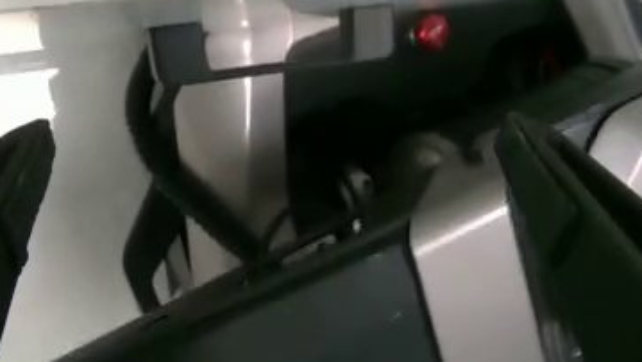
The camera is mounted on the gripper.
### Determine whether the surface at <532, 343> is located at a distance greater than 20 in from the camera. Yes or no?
no

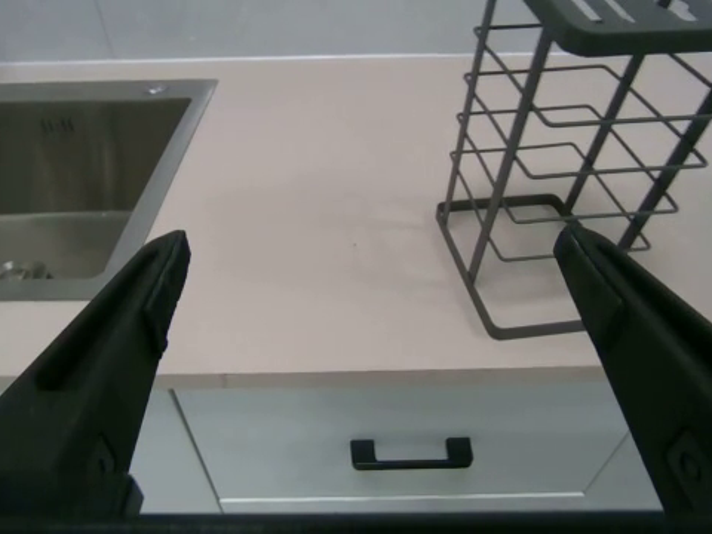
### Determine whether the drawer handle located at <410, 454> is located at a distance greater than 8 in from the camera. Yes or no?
yes

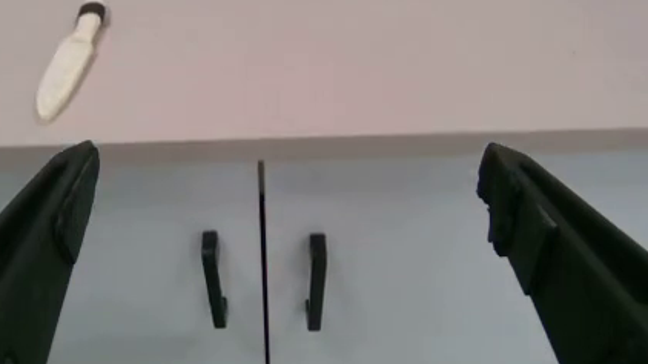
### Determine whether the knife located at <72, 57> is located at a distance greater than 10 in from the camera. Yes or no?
yes

